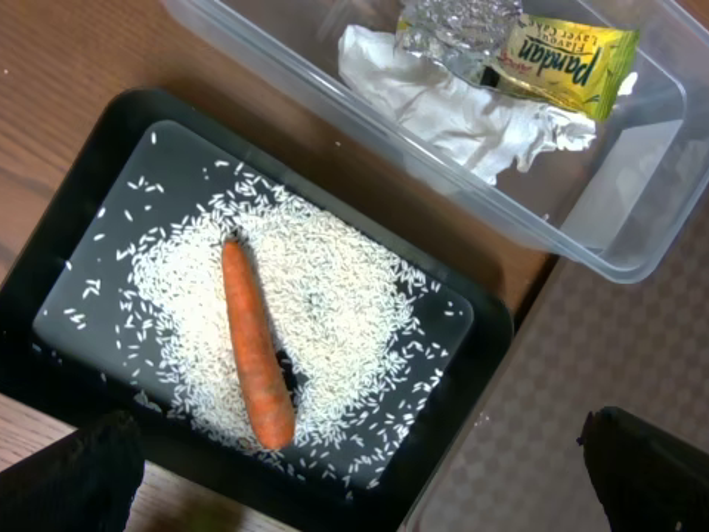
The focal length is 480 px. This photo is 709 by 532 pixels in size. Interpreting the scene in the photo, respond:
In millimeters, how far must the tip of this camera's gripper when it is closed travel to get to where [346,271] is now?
225

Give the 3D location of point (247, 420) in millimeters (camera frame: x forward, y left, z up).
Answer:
(318, 71, -103)

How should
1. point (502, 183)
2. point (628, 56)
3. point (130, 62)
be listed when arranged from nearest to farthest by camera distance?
point (628, 56)
point (130, 62)
point (502, 183)

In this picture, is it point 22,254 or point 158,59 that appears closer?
point 22,254

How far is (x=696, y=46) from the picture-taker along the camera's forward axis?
244 millimetres

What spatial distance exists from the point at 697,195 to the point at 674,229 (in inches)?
0.87

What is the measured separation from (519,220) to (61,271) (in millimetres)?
268

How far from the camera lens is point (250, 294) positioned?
29.7cm

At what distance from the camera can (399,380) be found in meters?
0.332

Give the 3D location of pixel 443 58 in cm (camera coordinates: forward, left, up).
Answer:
(26.9, -5.0, 11.7)

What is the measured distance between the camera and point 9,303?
0.270 m

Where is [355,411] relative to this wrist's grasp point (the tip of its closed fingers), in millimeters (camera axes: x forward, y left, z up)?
(234, -1, -66)

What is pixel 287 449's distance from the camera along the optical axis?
325 millimetres

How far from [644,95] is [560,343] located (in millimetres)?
174

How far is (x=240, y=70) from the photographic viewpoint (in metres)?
0.299

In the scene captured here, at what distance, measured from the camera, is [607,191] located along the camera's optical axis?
1.013ft

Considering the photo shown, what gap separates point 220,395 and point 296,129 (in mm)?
180

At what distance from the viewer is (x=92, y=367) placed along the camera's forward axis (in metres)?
0.301

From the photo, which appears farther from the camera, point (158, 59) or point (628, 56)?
point (158, 59)

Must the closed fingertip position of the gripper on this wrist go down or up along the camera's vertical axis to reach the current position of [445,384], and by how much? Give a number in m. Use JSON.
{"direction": "down", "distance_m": 0.050}

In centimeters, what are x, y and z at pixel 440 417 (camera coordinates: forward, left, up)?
(33.0, -6.0, -10.4)

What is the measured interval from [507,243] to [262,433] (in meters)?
0.208

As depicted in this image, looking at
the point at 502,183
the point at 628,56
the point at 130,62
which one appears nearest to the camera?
the point at 628,56

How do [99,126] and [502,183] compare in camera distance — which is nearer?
[99,126]

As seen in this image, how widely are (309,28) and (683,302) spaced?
13.22 inches

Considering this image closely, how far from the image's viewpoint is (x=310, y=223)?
311 millimetres

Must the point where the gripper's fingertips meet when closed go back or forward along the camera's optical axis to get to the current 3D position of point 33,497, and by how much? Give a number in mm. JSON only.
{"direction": "back", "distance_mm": 29}
